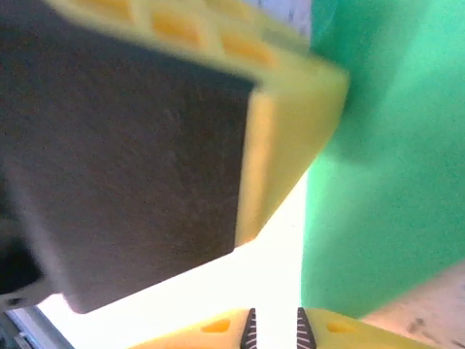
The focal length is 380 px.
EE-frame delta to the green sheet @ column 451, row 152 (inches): 1 to the right, 2 up, 0 forward
